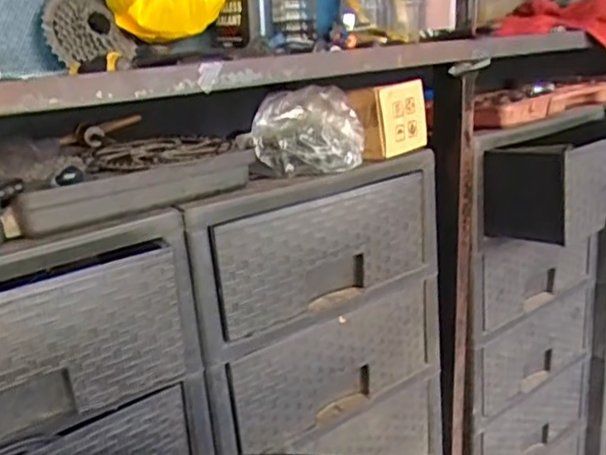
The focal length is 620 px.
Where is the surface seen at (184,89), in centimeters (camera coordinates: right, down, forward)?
(-10.2, -11.9, 53.9)

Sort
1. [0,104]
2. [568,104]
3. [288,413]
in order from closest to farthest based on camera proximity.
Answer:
[0,104] < [288,413] < [568,104]

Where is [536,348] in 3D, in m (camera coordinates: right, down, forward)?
(0.406, 0.210, 1.083)

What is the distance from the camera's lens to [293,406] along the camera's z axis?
2.390ft

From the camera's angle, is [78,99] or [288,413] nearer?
[78,99]

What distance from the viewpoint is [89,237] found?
1.755 ft

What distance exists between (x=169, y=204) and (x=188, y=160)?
0.155 ft

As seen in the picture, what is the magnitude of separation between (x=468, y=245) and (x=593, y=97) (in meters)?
0.386

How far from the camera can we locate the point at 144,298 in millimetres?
552

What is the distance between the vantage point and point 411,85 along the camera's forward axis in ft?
2.418

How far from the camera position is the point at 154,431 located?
613 mm

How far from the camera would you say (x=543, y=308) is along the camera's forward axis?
1064 millimetres

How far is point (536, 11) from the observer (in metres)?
0.955

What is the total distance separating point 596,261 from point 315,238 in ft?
2.196

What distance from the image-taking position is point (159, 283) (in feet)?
1.835

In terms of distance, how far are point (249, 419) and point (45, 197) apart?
1.083ft

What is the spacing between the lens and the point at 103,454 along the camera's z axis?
22.73 inches

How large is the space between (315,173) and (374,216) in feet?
0.350

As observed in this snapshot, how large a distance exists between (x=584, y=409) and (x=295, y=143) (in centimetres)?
90.3

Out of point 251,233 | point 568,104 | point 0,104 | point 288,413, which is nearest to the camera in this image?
point 0,104

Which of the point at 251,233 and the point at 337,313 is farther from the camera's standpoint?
the point at 337,313

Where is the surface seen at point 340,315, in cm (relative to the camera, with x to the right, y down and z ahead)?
(4.5, 10.7, 75.5)

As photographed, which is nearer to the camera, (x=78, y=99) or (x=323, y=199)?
(x=78, y=99)
